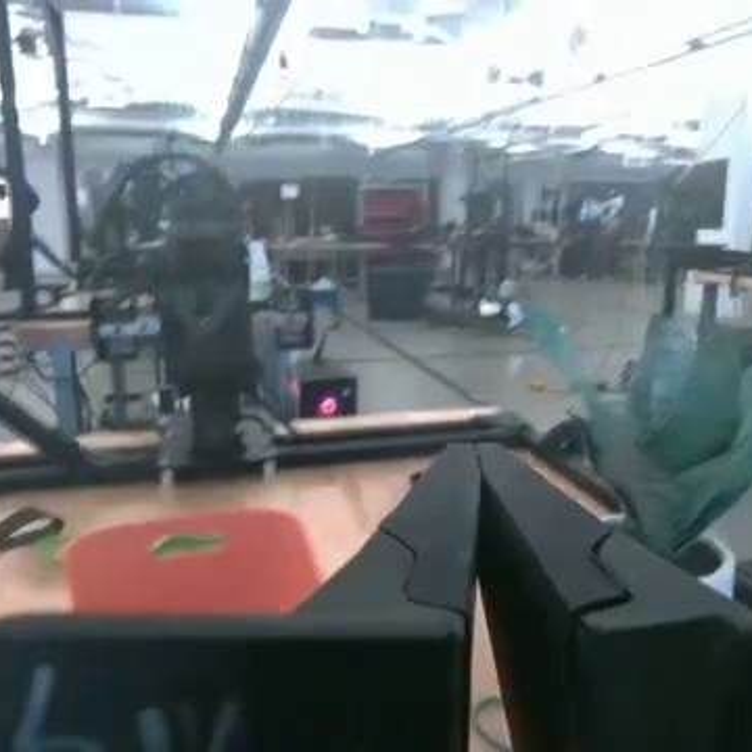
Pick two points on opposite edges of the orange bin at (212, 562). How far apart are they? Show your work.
Physical size ~ 15.0 cm
Edges: (65, 561), (314, 561)
Size in the image = 314 - 65 = 249 px
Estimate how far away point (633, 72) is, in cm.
419.9
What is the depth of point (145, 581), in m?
0.443
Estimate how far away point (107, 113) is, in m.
3.721
